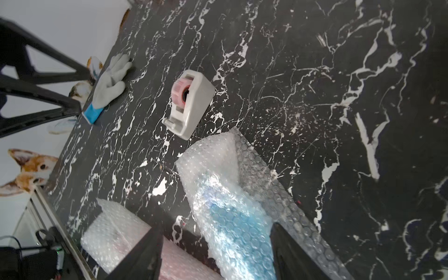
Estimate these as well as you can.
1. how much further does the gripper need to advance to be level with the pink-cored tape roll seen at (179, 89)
21.8cm
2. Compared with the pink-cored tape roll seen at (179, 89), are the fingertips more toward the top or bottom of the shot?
bottom
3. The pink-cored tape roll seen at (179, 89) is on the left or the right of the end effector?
left
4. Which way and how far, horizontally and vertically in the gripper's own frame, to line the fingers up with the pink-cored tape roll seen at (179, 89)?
left: 6.9cm / up: 4.2cm
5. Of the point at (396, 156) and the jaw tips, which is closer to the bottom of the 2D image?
the jaw tips
